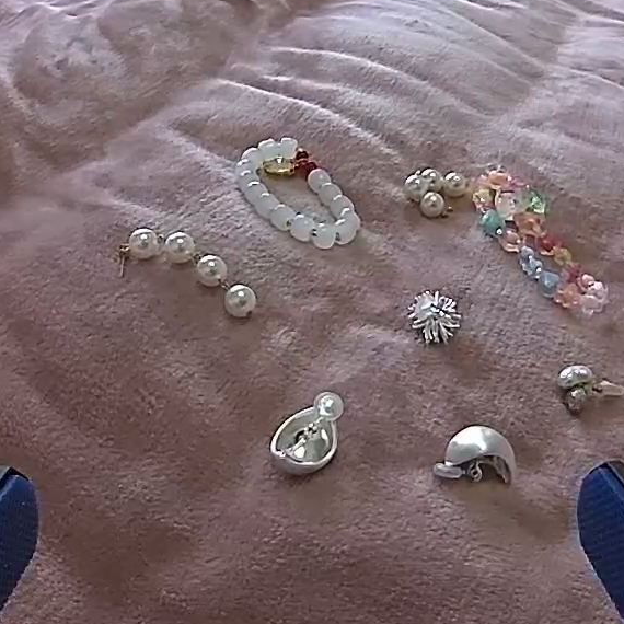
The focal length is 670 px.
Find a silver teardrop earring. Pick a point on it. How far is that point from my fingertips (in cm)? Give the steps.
Where the fingertips would meet: pixel (301, 460), depth ~ 13.1 cm
Silver teardrop earring: pixel (308, 438), depth ~ 20.9 cm
Forward = object depth - fingertip depth = 20.9 - 13.1 = 7.8 cm
Right of the fingertips ~ 0.2 cm
Down from the fingertips ~ 1.4 cm
Distance = sqrt(forward**2 + right**2 + down**2) = sqrt(7.8**2 + 0.2**2 + 1.4**2) = 7.9 cm
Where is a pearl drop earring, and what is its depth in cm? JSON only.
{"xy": [185, 252], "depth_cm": 26.6}
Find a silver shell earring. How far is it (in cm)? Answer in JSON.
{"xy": [477, 454], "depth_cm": 20.6}
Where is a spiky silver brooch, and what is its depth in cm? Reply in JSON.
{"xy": [436, 318], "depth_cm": 25.2}
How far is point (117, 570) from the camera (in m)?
0.18
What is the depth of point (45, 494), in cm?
18.9
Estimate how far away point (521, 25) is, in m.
0.50
